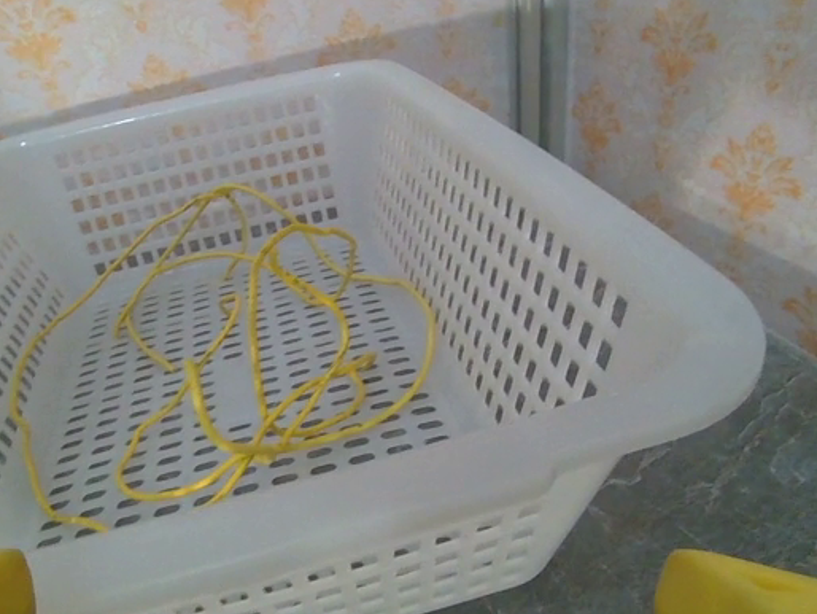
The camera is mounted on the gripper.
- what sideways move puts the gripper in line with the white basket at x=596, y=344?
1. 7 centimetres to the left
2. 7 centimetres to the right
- 2
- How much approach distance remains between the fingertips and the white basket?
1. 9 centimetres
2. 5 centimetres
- 1
